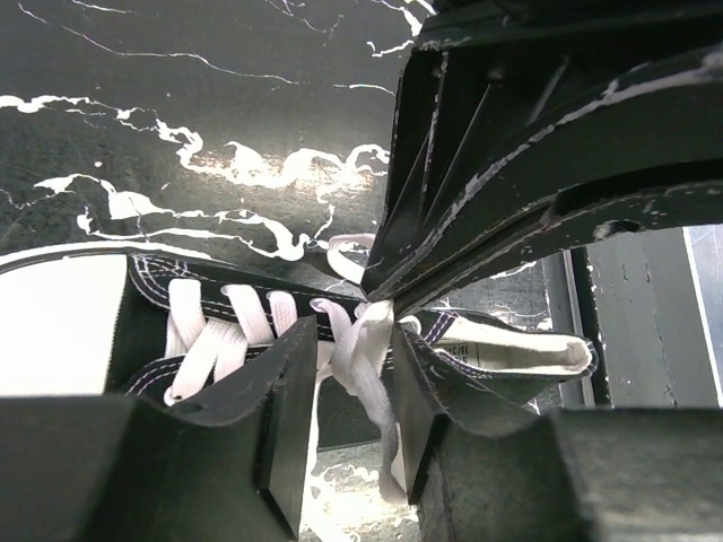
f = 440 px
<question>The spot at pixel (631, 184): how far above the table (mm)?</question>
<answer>167</answer>
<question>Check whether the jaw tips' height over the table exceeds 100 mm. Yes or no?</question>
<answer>no</answer>
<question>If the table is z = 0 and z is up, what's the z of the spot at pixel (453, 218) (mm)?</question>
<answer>136</answer>
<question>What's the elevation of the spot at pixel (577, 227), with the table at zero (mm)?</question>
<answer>152</answer>
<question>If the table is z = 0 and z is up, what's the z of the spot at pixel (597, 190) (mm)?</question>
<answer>161</answer>
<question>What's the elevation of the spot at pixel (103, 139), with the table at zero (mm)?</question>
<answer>0</answer>
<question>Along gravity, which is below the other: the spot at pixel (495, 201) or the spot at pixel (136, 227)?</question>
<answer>spot at pixel (136, 227)</answer>
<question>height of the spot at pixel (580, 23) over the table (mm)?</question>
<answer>178</answer>
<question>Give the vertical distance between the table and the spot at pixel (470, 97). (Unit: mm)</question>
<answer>139</answer>
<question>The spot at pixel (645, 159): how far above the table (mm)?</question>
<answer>177</answer>
